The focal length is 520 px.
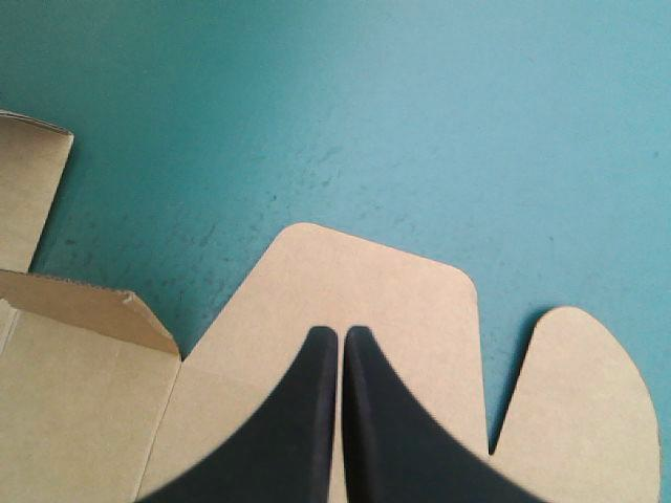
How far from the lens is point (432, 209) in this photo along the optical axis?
0.312 meters

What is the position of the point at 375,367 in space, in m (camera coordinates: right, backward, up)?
(0.008, -0.098, -0.026)

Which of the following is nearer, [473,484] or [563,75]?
[473,484]

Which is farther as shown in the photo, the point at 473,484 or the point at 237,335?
the point at 237,335

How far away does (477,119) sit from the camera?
319 millimetres

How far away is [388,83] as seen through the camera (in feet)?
1.048

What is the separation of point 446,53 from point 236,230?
169mm

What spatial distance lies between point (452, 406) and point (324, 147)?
0.554 feet

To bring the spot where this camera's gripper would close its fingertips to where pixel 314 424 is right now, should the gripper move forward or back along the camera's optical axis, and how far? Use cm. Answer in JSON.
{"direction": "back", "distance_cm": 4.4}

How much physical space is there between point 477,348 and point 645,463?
11.6 centimetres

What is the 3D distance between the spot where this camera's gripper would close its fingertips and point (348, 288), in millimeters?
180

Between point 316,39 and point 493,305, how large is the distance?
194 mm

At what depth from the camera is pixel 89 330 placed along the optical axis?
0.954ft

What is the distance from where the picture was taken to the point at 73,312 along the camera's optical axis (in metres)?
0.256

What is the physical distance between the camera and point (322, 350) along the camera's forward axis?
0.341 feet

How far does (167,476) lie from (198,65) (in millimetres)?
236

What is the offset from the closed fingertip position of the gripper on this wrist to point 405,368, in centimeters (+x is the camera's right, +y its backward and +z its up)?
(4.0, -17.7, -4.9)

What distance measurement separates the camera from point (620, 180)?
0.318m

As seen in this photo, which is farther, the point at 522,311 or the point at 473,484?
the point at 522,311

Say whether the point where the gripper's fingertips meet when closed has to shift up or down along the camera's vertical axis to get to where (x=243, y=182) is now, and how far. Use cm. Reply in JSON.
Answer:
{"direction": "up", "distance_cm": 5.9}

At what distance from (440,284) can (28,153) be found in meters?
0.247

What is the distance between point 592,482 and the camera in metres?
0.297

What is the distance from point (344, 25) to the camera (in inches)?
12.71

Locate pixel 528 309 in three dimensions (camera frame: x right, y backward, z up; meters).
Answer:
(0.115, -0.307, -0.049)

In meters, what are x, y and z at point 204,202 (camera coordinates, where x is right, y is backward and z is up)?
(-0.076, -0.306, 0.014)
